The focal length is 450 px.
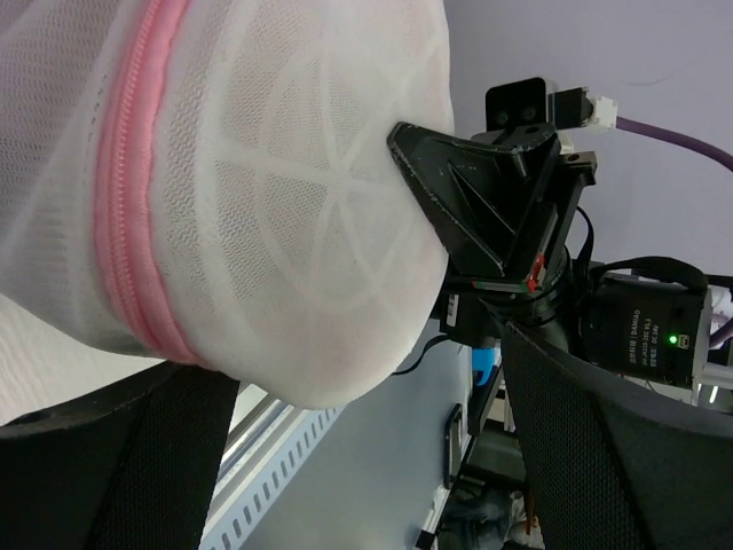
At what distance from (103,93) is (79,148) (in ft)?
0.038

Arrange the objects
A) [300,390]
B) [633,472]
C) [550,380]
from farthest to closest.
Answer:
[300,390]
[550,380]
[633,472]

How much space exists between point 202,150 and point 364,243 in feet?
0.236

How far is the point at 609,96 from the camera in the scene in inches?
22.45

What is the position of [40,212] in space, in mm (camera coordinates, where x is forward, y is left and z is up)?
(91, 68, 13)

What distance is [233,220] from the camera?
9.8cm

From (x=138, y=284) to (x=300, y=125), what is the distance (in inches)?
2.18

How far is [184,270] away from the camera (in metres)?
0.090

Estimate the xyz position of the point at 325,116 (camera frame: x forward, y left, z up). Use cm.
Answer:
(12.3, 1.3, 4.4)

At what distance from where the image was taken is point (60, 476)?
0.063 meters

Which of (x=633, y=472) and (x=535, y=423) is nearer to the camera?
(x=633, y=472)

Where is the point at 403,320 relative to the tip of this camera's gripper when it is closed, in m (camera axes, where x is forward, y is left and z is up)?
(0.032, -0.014, 0.001)

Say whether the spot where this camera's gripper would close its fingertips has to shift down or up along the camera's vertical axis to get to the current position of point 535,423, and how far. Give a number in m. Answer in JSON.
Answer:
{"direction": "down", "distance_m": 0.019}

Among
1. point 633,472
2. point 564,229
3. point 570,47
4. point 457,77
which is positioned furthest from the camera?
point 457,77

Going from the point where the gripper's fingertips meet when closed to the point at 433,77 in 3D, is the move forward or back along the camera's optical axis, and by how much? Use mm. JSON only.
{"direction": "forward", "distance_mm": 32}

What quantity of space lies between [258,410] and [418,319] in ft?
0.606

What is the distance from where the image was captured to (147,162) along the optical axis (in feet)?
0.272

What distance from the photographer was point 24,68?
3.37 inches

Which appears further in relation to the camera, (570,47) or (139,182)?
(570,47)

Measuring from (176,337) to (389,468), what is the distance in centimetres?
54.5

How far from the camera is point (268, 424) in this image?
33.6cm

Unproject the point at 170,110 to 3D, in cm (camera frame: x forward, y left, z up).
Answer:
(8.3, 3.8, 3.1)

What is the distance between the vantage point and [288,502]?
14.73 inches

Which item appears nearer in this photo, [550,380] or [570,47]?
[550,380]

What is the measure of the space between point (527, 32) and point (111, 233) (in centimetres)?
63.0

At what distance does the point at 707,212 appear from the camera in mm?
591

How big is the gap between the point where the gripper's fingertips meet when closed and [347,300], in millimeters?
13
